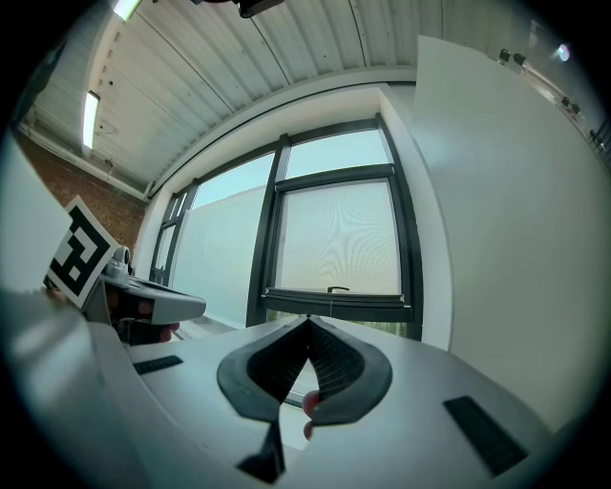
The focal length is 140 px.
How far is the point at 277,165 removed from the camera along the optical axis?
1.106 m

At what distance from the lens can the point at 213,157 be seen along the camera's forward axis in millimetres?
1481

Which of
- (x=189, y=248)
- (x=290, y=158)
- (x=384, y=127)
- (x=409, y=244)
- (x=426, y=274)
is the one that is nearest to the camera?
(x=426, y=274)

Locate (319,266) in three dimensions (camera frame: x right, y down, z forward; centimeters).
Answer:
(6.5, 13.0, 87.5)

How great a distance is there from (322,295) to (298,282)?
19.7cm

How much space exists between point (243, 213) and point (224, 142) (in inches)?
38.10

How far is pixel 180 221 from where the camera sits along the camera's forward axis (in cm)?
167.1

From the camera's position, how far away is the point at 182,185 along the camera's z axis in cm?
195.7

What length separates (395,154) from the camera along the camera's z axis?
2.538 ft

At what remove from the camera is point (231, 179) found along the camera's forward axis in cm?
151.4

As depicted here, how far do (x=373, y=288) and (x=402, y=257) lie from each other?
228 mm

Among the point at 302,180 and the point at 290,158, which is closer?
the point at 302,180

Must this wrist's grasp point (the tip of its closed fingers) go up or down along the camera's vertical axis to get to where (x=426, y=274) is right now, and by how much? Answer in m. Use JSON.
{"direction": "down", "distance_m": 0.076}

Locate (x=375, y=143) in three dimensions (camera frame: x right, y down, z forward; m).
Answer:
(0.556, -0.851, 0.987)

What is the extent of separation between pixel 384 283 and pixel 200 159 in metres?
2.439

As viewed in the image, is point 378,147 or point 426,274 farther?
point 378,147

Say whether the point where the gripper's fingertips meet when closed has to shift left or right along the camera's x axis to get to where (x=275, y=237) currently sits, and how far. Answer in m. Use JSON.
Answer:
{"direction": "left", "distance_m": 0.225}

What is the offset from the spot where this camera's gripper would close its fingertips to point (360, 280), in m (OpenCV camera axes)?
(0.297, 0.141, 0.664)

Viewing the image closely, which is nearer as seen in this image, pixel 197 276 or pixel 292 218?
pixel 292 218

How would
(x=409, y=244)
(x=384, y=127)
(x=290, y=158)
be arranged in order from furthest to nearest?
(x=290, y=158) → (x=384, y=127) → (x=409, y=244)

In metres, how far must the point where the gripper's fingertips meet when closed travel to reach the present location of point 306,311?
0.727

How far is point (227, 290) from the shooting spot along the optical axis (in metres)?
1.059

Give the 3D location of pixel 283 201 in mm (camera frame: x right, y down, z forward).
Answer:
(-199, -339, 1075)

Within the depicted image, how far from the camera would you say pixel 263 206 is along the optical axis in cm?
101.8

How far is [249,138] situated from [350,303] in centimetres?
178.5

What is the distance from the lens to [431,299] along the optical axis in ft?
1.521

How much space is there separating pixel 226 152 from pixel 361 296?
6.651 ft
